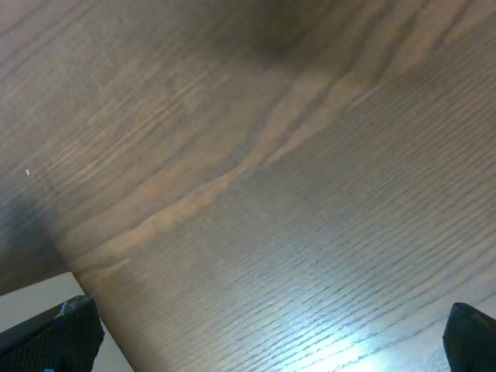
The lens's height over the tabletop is 27.1 cm.
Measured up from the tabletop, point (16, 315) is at 6.6 cm.
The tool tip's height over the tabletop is 18.0 cm.
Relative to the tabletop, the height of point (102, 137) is 0.0 cm.
